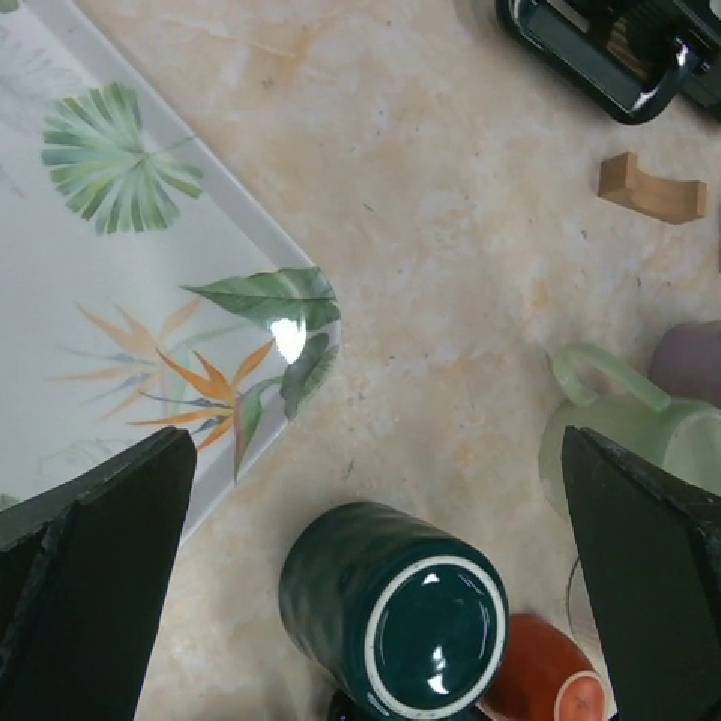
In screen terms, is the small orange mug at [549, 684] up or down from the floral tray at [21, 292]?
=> down
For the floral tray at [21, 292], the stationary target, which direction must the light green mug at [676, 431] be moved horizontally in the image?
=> left
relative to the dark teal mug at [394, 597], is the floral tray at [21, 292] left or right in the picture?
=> left
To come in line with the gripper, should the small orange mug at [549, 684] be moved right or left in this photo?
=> left
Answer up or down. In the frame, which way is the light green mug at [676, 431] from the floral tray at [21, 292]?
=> down
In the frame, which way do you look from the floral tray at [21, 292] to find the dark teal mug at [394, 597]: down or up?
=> down
